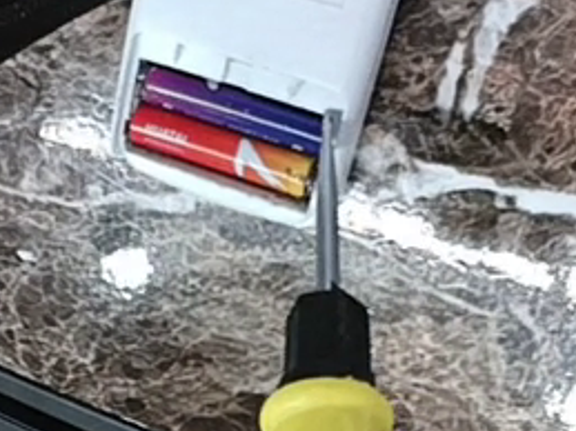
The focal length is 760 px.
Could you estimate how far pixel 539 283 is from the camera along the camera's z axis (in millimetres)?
164

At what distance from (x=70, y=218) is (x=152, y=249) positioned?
2.5 cm

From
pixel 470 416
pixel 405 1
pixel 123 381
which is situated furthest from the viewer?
pixel 123 381

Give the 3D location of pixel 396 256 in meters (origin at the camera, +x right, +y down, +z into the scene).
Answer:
(0.025, 0.009, 0.173)

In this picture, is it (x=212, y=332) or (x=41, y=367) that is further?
(x=41, y=367)

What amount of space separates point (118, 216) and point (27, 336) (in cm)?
5.4

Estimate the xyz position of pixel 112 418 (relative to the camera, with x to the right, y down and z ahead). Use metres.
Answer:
(-0.052, 0.059, 0.215)

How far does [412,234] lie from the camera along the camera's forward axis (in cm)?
17.0

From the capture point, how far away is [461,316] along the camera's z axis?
172mm

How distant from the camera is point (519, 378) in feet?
0.566

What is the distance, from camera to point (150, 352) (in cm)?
20.3

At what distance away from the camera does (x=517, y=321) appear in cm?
16.8

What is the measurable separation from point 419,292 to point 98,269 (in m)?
0.085

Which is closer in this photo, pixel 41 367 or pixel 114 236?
pixel 114 236

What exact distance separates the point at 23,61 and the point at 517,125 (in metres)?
0.123

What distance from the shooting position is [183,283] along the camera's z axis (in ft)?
0.631

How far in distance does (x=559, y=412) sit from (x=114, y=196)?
0.404ft

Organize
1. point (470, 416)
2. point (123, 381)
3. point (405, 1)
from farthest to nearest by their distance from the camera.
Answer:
1. point (123, 381)
2. point (470, 416)
3. point (405, 1)

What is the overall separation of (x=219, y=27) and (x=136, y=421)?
0.118 meters

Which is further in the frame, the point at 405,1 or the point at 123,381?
the point at 123,381

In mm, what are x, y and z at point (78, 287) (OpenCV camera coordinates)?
(-57, 20, 203)

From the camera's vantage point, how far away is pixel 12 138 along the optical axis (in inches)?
7.72

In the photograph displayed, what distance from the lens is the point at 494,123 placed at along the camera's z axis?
157 millimetres
